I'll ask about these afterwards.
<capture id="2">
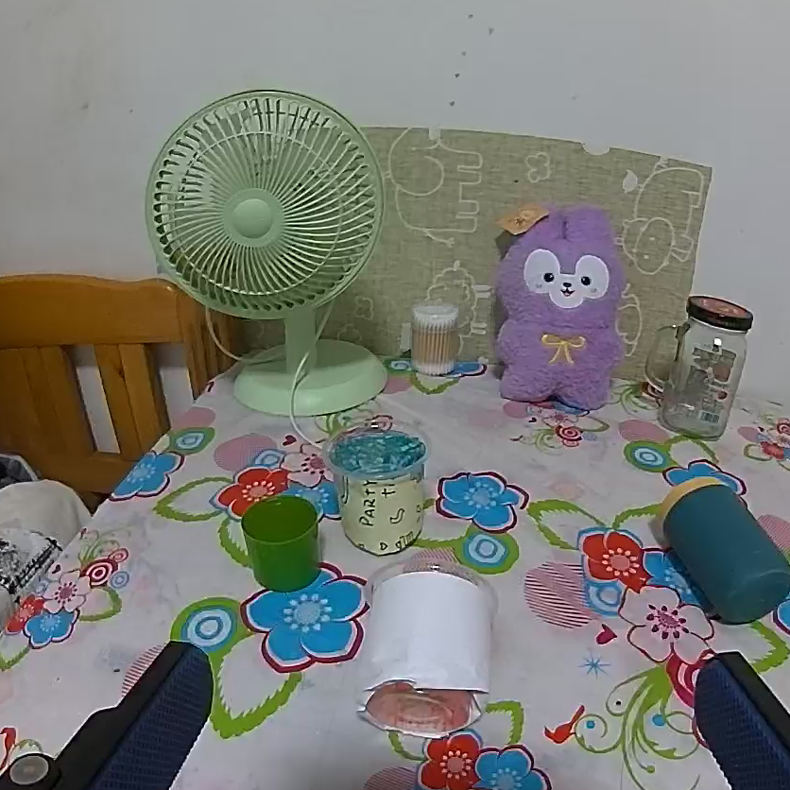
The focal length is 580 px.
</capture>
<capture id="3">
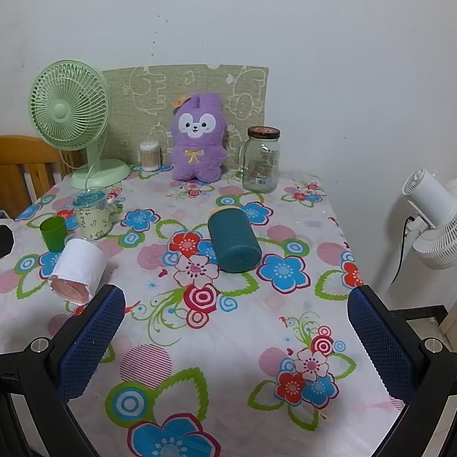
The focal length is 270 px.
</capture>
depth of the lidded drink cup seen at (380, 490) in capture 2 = 38.9cm
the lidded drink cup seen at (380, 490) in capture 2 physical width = 6.1cm
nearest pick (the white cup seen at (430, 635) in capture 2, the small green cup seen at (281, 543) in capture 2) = the white cup
